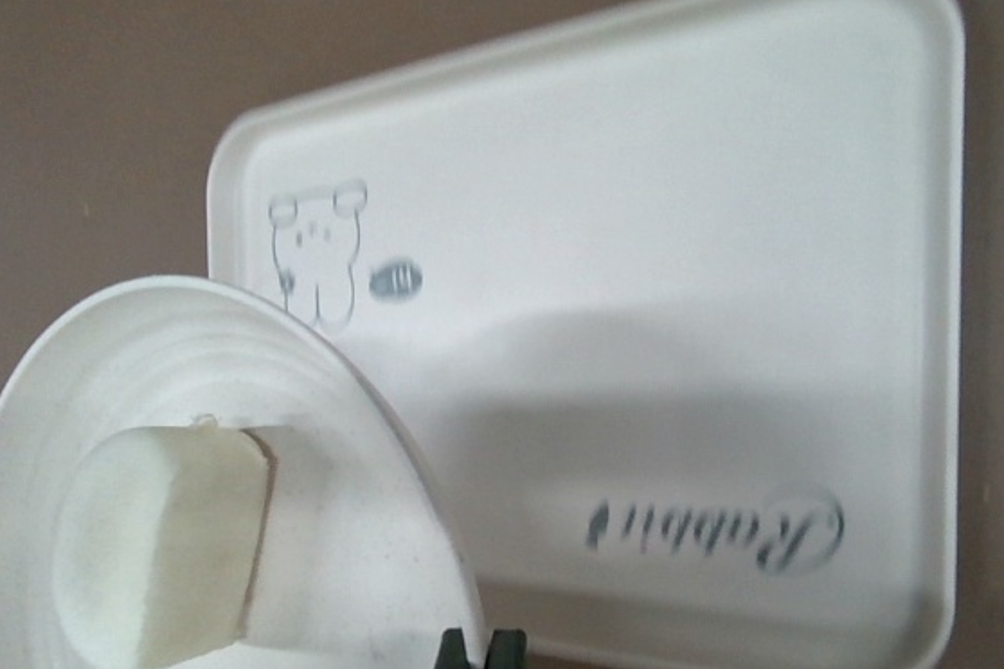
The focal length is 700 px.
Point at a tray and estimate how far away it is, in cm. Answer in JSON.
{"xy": [630, 250], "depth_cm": 24.2}
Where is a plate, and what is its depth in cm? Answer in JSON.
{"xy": [364, 578], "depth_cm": 17.3}
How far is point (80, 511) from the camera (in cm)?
16.2
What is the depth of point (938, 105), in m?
0.197
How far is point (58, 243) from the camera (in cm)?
40.9
